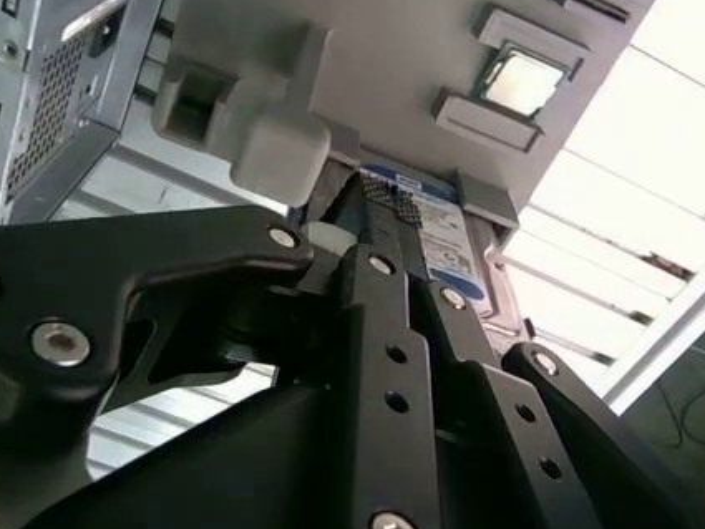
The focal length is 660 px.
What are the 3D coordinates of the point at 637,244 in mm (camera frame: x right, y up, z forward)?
(177, 12, 413)

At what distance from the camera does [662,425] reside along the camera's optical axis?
5.334 feet

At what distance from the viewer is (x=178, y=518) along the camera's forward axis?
0.207 ft

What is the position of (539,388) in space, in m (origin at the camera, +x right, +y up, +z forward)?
(0.032, -0.021, 0.114)

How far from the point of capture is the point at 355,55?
1.122 ft

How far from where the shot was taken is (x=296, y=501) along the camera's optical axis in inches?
2.82

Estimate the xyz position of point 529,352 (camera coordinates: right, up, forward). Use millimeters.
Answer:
(32, -16, 121)

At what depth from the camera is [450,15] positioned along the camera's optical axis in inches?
12.99

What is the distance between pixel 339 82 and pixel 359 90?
0.012 metres

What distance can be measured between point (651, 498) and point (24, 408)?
3.29 inches

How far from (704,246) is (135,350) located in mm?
404

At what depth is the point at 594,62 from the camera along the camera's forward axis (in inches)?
13.44

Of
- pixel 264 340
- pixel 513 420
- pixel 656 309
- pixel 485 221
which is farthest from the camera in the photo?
pixel 656 309

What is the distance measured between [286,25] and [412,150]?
0.096 m

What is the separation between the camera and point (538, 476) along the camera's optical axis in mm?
81

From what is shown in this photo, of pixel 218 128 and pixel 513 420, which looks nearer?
pixel 513 420

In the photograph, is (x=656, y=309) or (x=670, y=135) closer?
(x=670, y=135)

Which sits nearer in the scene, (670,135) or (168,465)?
(168,465)

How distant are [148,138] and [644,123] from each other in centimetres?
28.1

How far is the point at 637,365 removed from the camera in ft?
1.526

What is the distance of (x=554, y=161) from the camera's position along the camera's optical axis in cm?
38.2

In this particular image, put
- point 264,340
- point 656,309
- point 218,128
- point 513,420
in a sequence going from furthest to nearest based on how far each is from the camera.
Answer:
point 656,309
point 218,128
point 264,340
point 513,420

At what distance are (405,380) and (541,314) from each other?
0.374m
